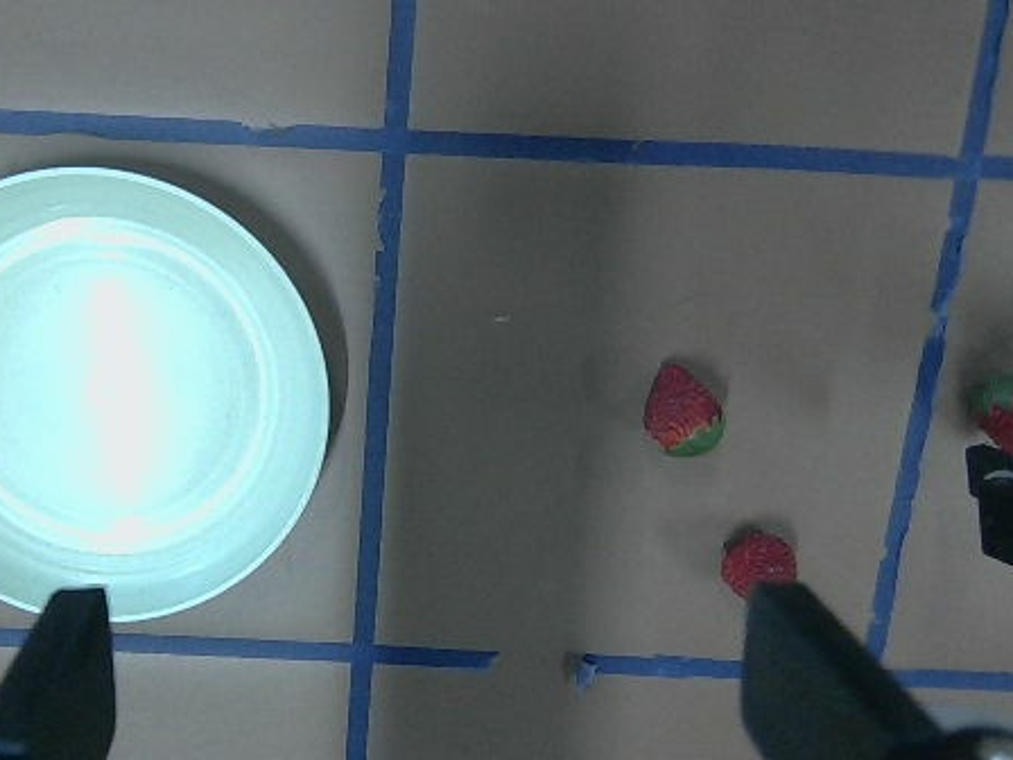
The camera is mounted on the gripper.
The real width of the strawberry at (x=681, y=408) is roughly 3.6 cm.
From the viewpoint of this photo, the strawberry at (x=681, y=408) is 44.1 cm away.
